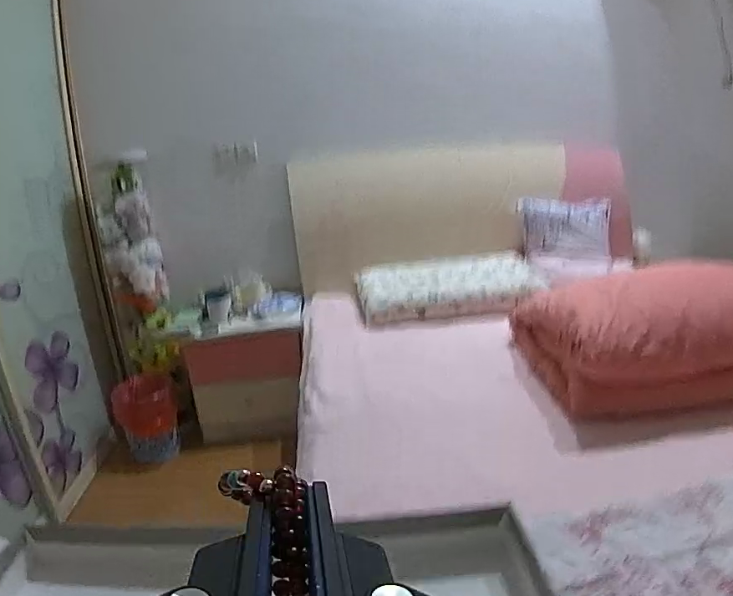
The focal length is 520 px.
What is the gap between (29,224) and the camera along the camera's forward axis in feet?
4.975

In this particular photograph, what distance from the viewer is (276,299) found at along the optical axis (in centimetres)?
202.2

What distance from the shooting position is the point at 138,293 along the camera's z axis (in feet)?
6.171

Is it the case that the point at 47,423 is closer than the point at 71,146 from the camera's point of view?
Yes

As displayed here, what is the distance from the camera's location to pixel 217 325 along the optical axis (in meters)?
1.857

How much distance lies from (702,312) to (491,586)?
0.993 meters

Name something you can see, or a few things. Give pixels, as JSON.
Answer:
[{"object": "dark red bead necklace", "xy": [295, 580]}]

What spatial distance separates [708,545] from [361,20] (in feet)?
6.986

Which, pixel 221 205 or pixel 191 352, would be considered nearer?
pixel 191 352

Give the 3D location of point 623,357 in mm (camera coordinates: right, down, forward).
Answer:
(521, 101, 943)

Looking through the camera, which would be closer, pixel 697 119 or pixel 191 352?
pixel 191 352

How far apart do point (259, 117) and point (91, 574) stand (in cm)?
195.9

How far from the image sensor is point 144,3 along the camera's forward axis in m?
1.821

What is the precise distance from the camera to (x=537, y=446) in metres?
0.943

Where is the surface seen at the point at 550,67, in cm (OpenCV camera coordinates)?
(83.0, -102.5, 201.6)

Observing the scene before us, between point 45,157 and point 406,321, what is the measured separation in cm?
148.4

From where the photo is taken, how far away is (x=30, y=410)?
1.362 metres

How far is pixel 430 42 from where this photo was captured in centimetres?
196.4
